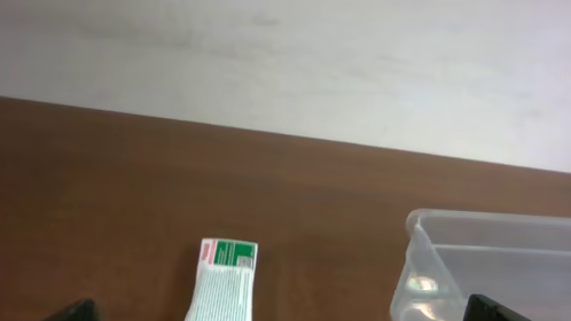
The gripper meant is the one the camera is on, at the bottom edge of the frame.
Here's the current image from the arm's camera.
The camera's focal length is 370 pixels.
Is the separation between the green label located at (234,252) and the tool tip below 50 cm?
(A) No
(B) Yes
B
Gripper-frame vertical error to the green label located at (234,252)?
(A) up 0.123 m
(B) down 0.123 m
B
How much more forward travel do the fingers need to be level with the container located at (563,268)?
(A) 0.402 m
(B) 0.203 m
B
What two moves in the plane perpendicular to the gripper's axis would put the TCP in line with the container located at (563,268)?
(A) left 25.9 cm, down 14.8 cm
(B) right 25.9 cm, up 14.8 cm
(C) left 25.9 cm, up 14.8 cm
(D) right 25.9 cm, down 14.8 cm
D
